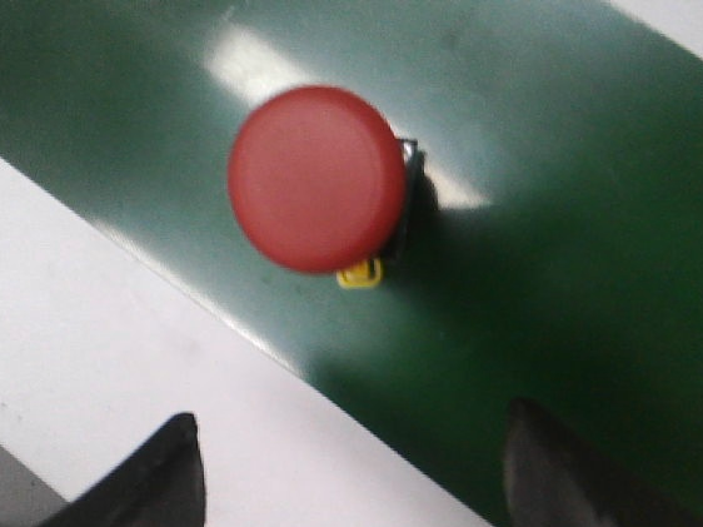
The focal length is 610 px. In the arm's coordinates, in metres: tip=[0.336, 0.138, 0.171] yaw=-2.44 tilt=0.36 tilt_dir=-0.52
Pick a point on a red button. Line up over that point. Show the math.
Red button: at (315, 165)
Going straight down, the gripper lands at: (392, 376)
Error right in the image ≈ -0.007 m
Error up in the image ≈ 0.054 m
Image right, in the arm's axes = (cos(yaw), sin(yaw)) = (cos(-2.44), sin(-2.44)) = (-0.764, -0.645)
Image up, in the arm's axes = (-sin(yaw), cos(yaw)) = (0.645, -0.764)
Move = error right × image right + error up × image up = -0.007 × (-0.764, -0.645) + 0.054 × (0.645, -0.764) = (0.040, -0.037) m
Goal = tip + move = (0.336, 0.138) + (0.040, -0.037) = (0.376, 0.101) m
Length of the move = √(0.040² + (-0.037)²) = 0.054 m
Lined up to begin with (within 0.02 m)? 0.054 ≥ 0.02, so no
